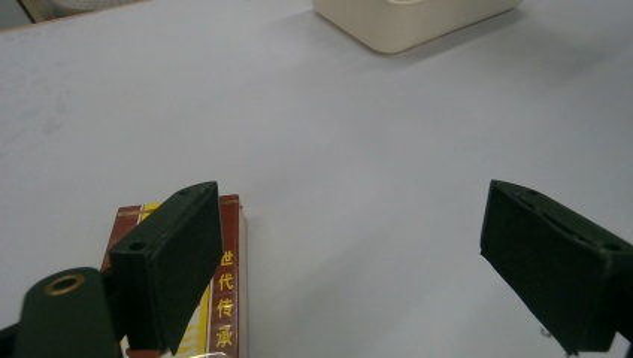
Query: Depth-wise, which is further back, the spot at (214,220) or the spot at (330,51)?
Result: The spot at (330,51).
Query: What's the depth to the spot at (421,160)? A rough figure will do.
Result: 21 cm.
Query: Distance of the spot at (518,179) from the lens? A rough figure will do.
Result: 20 cm.
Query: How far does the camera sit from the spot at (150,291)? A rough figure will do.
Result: 6 cm.
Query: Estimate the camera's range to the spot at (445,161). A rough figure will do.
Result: 21 cm.
